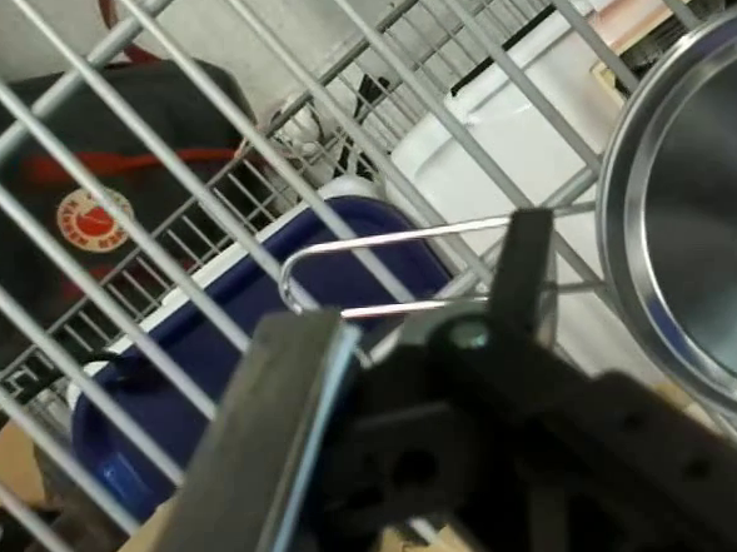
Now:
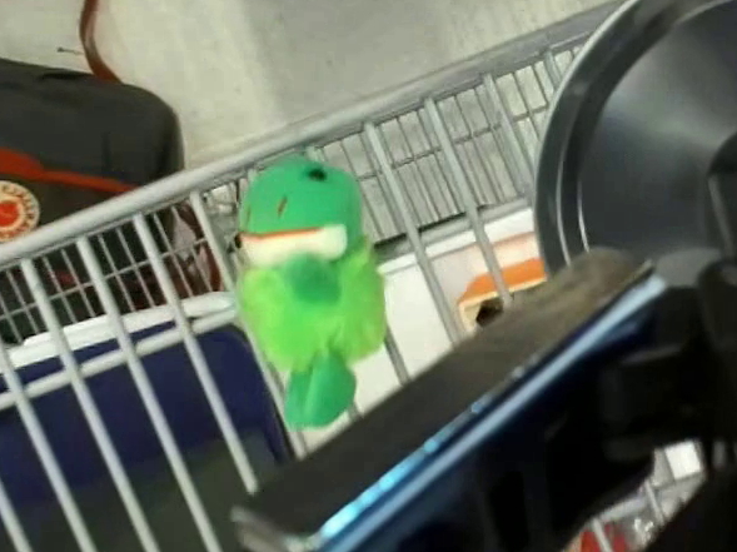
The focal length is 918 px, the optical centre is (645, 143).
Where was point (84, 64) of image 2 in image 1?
[120, 54]
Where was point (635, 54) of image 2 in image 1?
moved
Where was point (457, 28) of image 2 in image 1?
out of view
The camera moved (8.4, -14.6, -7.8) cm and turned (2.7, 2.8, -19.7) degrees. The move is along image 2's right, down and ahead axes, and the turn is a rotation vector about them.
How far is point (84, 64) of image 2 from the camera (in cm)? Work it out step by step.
Match in image 1: (120, 54)
Lens distortion: small
Without the rotation = (120, 54) rotated by (-2.7, -2.8, 19.7) degrees = (120, -88)
Shift in y = -88 - 64 = -152 px
Pixels from centre = -88 - 143 = -231 px
Depth = (focal length * move down - pixels from centre * move ahead) / shift = (918 * (-14.6) - (-231) * (-7.8)) / (-152) = (-13402.8 - 1801.8) / (-152) = -15204.6 / (-152) = 100.0 cm
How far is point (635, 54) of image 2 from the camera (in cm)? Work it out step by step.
Match in image 1: it moved, so can't triangulate
Estimated depth ~ 18.7 cm
